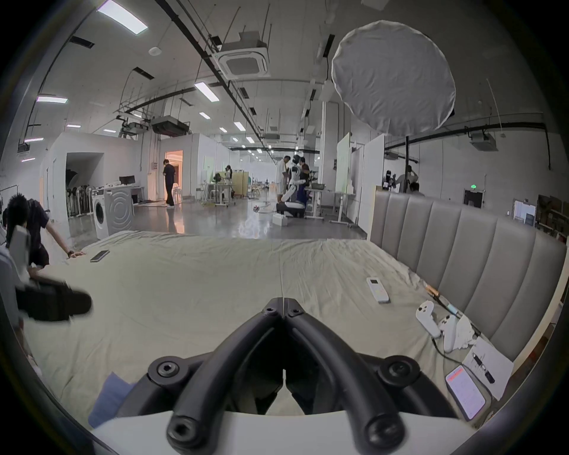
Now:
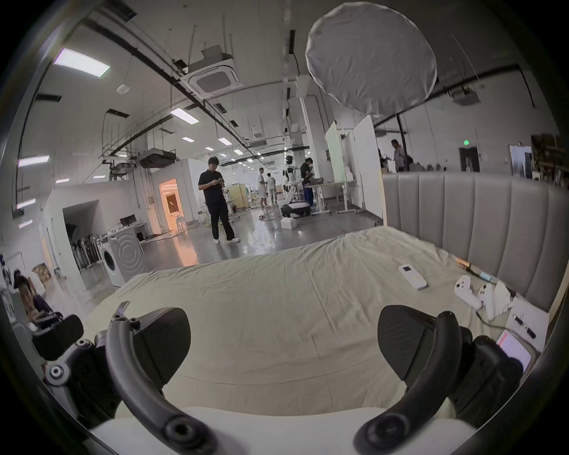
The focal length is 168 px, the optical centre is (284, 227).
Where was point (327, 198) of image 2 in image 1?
[325, 205]
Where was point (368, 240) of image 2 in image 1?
[346, 248]
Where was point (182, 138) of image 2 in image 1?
[199, 113]
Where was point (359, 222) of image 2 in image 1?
[349, 236]
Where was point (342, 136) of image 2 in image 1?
[353, 149]
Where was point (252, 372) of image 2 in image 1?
[198, 333]
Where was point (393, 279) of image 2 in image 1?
[357, 287]
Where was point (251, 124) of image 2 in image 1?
[269, 116]
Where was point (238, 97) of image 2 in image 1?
[263, 86]
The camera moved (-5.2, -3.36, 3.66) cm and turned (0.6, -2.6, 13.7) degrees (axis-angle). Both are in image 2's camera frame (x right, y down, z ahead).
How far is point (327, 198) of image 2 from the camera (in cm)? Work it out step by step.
Same point in image 1: (325, 205)
Lens distortion: small
Corrected for the turn = (325, 205) rotated by (-0.6, 2.6, -13.7) degrees = (327, 196)
Shift in y = 196 - 198 = -2 px, too small to triangulate
Depth ≈ 550.5 cm
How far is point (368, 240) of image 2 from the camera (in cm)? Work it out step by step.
Same point in image 1: (346, 248)
Lens distortion: too large to triangulate
Depth ≈ 86.9 cm
